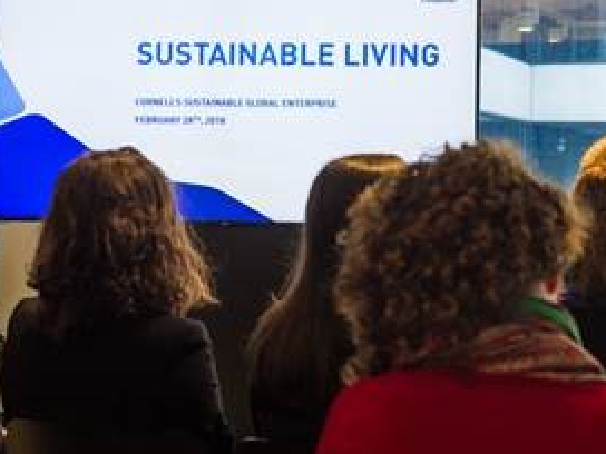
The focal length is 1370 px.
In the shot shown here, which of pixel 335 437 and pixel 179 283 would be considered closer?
pixel 335 437

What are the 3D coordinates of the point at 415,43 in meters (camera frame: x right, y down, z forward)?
(0.45, -0.73, 5.41)

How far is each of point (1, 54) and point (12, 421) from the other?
130 inches

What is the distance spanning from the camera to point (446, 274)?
6.84 feet

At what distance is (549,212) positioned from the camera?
2.18 meters

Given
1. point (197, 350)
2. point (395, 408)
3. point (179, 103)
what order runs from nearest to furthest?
point (395, 408), point (197, 350), point (179, 103)

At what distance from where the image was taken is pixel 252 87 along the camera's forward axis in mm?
5629

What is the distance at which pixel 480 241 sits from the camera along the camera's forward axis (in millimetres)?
2111

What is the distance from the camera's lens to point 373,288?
85.5 inches

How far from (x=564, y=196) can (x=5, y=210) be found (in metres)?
3.91

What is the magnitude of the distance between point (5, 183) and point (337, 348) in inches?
135

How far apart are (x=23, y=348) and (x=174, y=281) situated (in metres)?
0.35

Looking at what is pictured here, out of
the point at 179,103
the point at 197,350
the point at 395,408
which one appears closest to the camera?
the point at 395,408

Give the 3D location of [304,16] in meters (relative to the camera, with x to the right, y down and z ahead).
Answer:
(0.01, -0.86, 5.57)

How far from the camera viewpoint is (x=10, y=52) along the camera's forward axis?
588 cm

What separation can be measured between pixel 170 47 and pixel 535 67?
1.89m

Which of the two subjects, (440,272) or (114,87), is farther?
(114,87)

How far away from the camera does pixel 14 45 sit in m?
5.88

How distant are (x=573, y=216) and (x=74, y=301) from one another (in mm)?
1200

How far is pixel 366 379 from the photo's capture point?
210 cm

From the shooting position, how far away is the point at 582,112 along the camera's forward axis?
6517mm

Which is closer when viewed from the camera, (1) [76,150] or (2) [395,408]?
(2) [395,408]

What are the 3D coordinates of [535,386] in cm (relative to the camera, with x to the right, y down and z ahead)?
(33, 22, 192)
